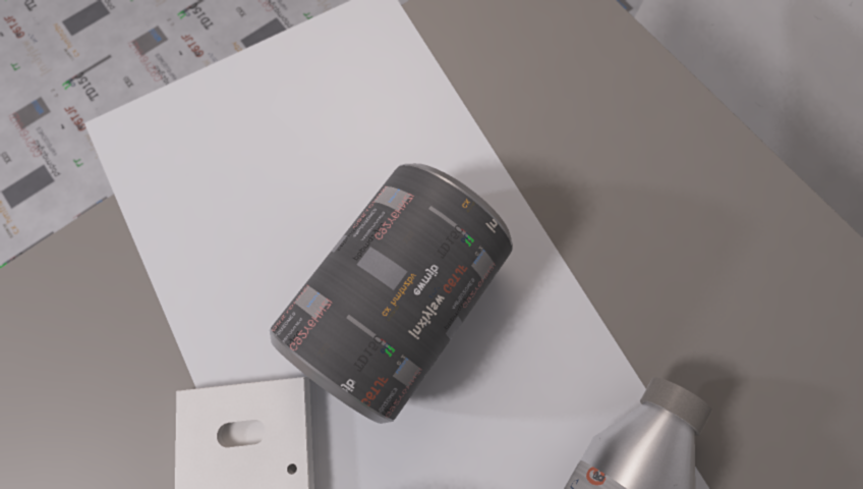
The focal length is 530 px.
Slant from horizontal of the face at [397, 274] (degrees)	4°
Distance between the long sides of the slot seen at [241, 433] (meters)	0.012 metres
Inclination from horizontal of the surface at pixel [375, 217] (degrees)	40°
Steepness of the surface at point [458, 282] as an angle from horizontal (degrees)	45°
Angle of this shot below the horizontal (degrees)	75°
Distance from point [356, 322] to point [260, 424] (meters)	0.101 metres
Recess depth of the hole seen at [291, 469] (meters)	0.008 metres
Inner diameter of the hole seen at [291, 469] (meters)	0.005 metres
